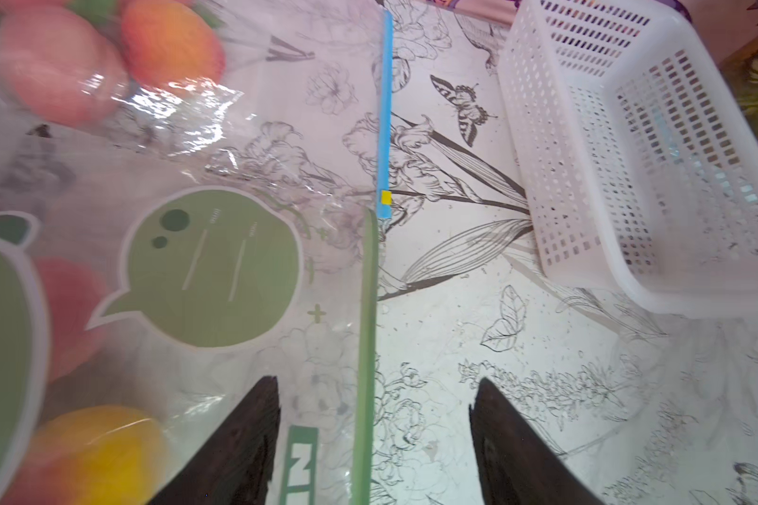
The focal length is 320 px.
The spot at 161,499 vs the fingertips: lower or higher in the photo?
lower

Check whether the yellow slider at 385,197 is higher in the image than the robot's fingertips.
yes

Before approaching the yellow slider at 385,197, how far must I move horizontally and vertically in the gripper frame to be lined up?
right: 0.7 centimeters, then down: 3.5 centimeters

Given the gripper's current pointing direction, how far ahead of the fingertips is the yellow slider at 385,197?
21.8 centimeters

